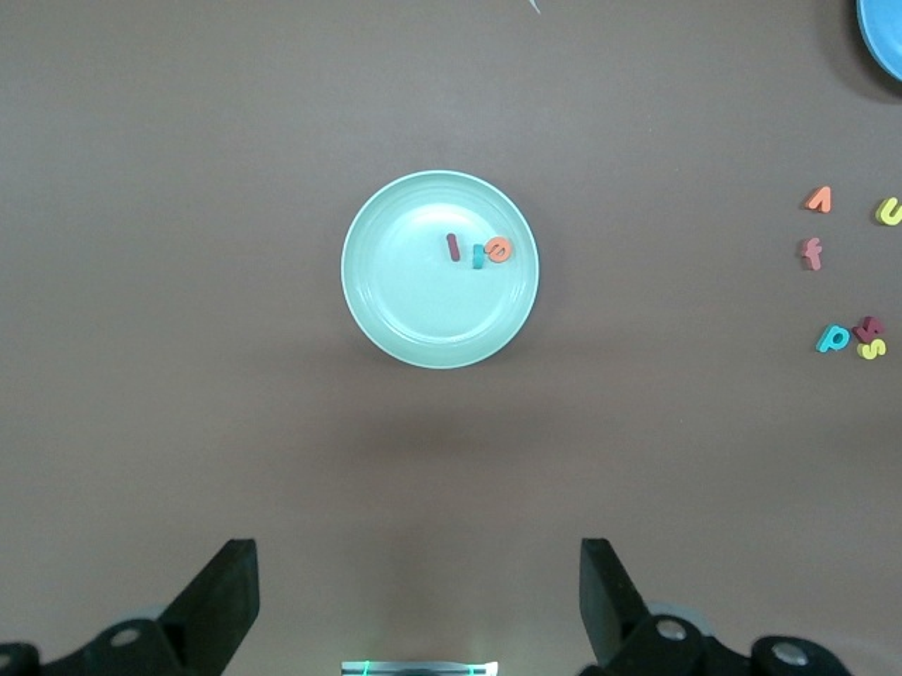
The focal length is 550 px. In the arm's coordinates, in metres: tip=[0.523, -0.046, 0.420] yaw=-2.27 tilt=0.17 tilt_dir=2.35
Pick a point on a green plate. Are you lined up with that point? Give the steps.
Green plate: pixel (409, 290)
Spot straight below the gripper: (451, 303)
Gap right in the image ~ -0.043 m
Gap up in the image ~ 0.015 m
Image right, in the arm's axes = (cos(yaw), sin(yaw)) = (cos(-2.27), sin(-2.27)) = (-0.644, -0.765)
Image up, in the arm's axes = (-sin(yaw), cos(yaw)) = (0.765, -0.644)
Move = gap right * image right + gap up * image up = -0.043 * (-0.644, -0.765) + 0.015 * (0.765, -0.644) = (0.039, 0.023) m
Goal = tip + move = (0.523, -0.046) + (0.039, 0.023) = (0.562, -0.023) m
Length of the move = sqrt(0.039**2 + 0.023**2) = 0.045 m
Lined up (within 0.02 m)? 0.045 >= 0.02, so no
